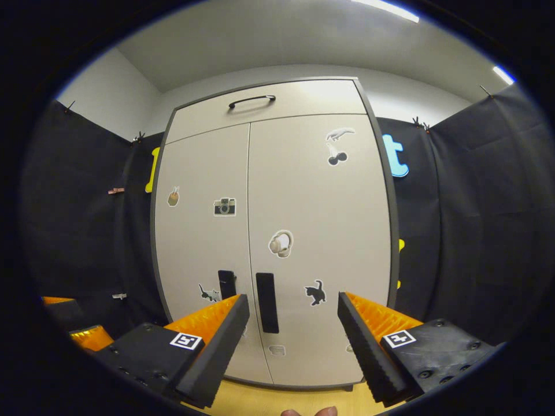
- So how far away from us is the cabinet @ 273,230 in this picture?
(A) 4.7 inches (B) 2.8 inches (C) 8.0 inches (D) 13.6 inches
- D
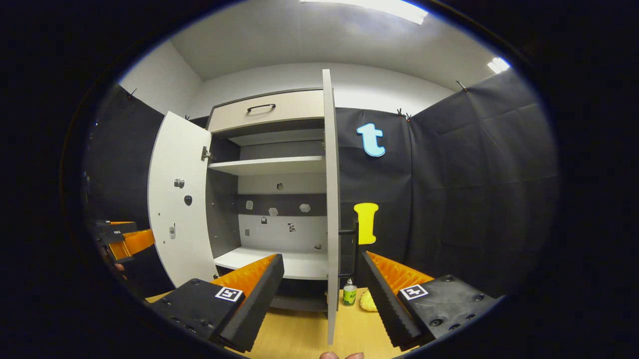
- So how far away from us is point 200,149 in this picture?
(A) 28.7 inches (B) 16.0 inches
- B
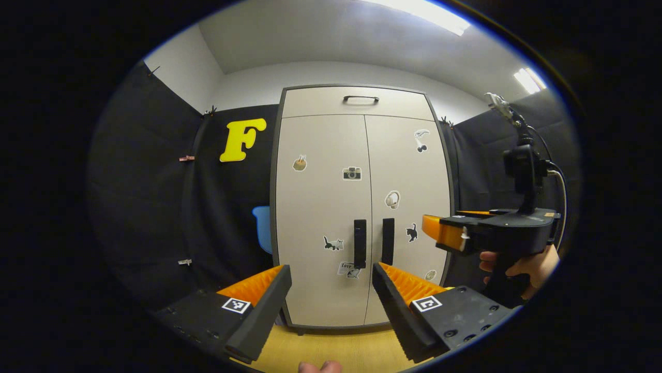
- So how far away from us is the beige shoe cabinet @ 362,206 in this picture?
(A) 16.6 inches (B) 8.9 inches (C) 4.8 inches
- A
